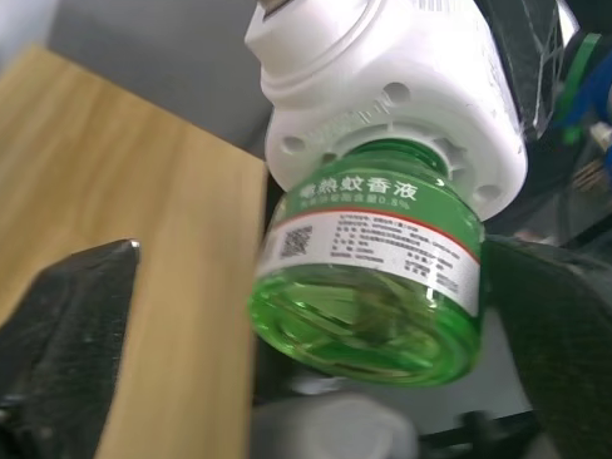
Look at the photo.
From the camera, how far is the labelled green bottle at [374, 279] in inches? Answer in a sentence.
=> The labelled green bottle at [374, 279] lies at roughly 3.3 inches from the camera.
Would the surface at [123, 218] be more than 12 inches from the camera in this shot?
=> yes
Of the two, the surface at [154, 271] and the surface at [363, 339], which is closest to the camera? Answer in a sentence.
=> Looking at the surface at [154, 271] and the surface at [363, 339], the camera sits closer to the surface at [363, 339].
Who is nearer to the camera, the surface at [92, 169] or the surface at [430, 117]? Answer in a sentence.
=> Between the surface at [430, 117] and the surface at [92, 169], the nearer to the camera turns out to be the surface at [430, 117].
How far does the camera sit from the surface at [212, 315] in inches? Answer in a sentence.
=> Measured from the camera, the surface at [212, 315] is 15.5 inches away.
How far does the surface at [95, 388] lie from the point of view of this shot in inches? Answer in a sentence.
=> The surface at [95, 388] is at a depth of 2.9 inches.
